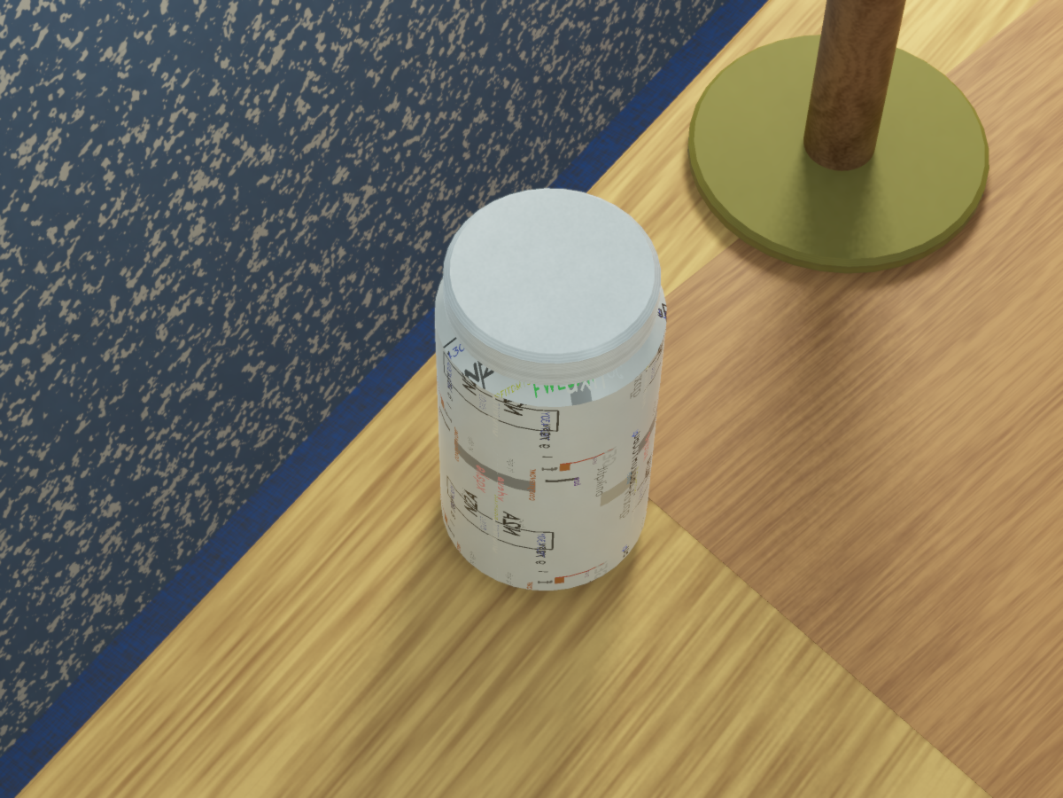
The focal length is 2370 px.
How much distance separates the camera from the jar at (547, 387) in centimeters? 67.9 cm
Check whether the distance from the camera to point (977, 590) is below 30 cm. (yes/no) No
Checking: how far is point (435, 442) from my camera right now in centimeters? 80.7 cm
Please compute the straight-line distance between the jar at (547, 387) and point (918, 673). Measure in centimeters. 17.1 cm
